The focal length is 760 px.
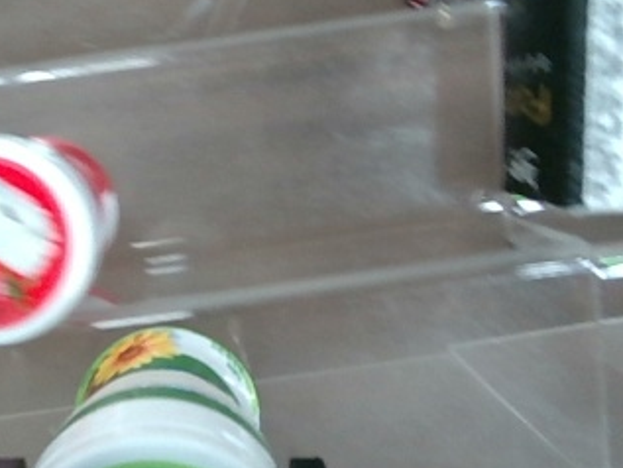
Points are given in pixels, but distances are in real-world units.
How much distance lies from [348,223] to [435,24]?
0.257 feet

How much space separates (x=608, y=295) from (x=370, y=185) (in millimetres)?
90

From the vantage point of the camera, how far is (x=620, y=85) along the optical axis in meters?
0.234

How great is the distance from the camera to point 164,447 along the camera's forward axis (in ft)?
0.426

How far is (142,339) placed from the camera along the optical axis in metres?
0.201

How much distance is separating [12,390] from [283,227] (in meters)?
0.116

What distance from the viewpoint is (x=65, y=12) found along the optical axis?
0.338m

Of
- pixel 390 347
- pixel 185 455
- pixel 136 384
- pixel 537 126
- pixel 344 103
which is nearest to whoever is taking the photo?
pixel 185 455

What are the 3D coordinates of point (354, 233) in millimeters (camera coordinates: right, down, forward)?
(15, 0, 290)

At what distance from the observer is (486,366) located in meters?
0.235

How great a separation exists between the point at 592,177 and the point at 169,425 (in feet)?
0.519

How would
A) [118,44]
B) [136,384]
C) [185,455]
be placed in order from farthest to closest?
[118,44]
[136,384]
[185,455]

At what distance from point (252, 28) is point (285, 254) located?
124 mm

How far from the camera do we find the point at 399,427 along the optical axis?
23.3cm

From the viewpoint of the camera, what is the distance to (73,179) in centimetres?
19.0

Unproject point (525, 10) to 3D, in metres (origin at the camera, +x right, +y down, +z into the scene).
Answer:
(0.068, -0.072, 0.253)

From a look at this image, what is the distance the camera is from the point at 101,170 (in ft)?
0.857

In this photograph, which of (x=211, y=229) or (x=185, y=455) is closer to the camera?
(x=185, y=455)

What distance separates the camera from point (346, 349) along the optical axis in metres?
0.227

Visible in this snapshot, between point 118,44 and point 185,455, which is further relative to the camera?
point 118,44

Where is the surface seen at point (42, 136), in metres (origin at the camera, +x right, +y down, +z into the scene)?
(-0.097, -0.035, 0.263)

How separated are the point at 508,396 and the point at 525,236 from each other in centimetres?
6.4

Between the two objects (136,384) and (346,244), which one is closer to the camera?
(136,384)
